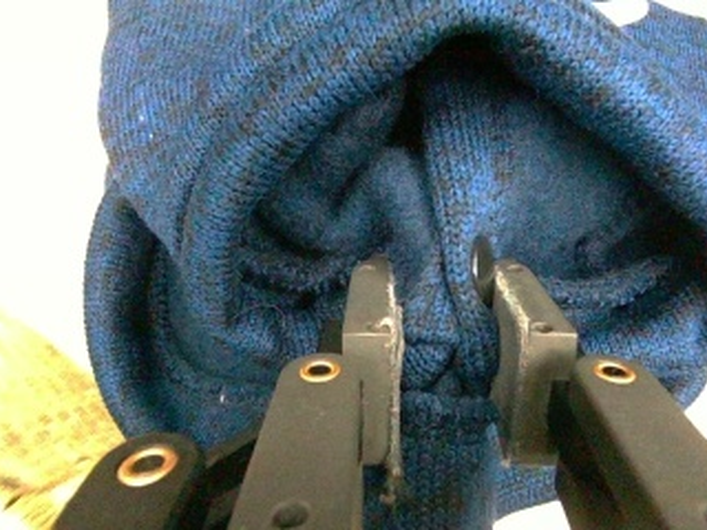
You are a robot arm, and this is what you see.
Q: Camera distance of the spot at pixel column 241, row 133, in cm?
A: 8.0cm
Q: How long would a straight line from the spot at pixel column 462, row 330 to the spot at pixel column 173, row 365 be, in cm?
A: 7.7cm
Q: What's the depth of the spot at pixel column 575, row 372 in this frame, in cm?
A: 6.7cm
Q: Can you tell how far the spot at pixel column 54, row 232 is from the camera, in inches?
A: 12.3in
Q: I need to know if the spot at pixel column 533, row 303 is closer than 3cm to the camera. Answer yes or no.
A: No
